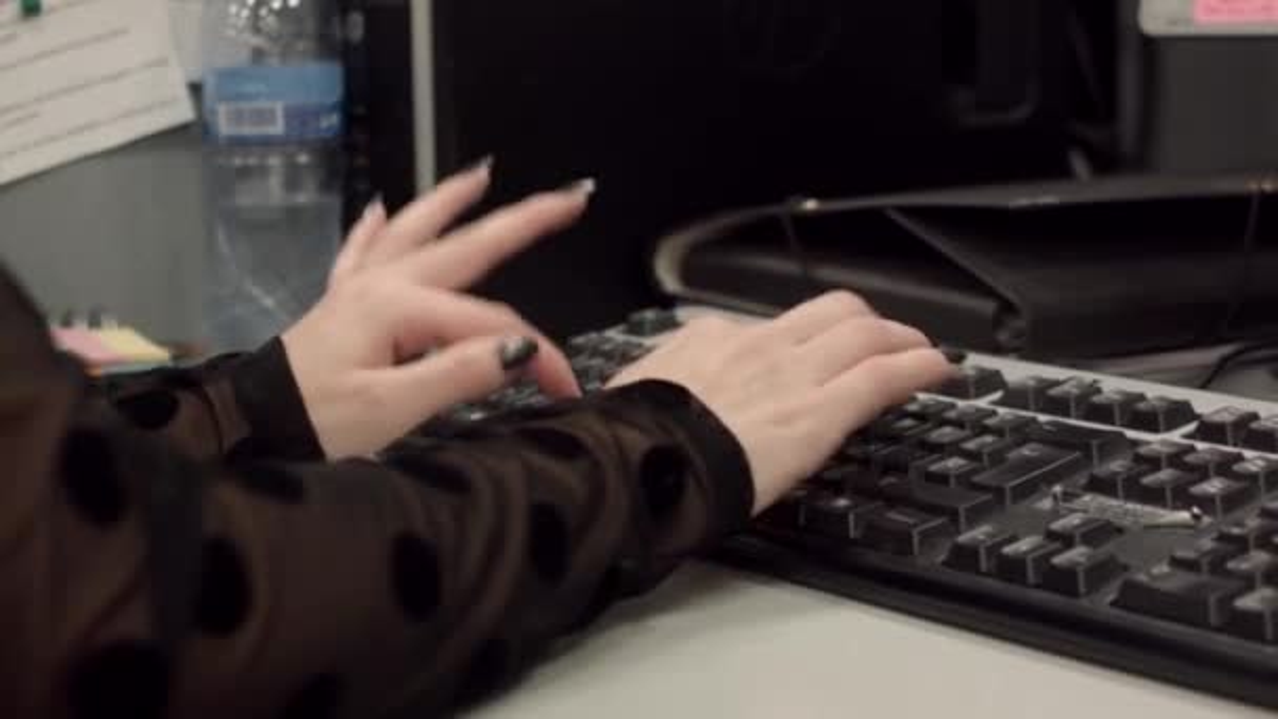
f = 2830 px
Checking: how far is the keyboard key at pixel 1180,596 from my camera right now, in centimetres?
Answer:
88.0
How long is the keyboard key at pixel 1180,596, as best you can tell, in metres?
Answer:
0.038
